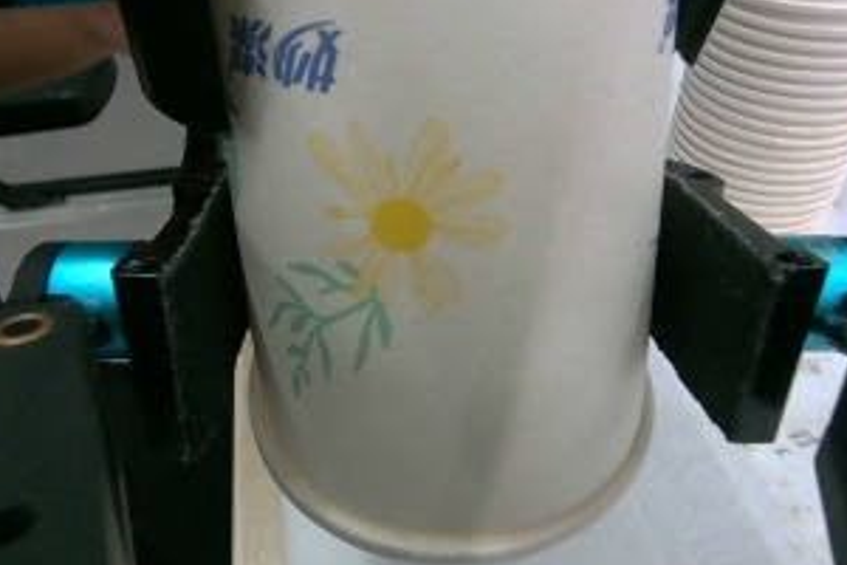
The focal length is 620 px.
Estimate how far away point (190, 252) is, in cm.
8.0
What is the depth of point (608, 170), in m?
0.074
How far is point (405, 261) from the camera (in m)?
0.075
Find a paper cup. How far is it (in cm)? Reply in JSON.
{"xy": [453, 128], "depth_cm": 6.8}
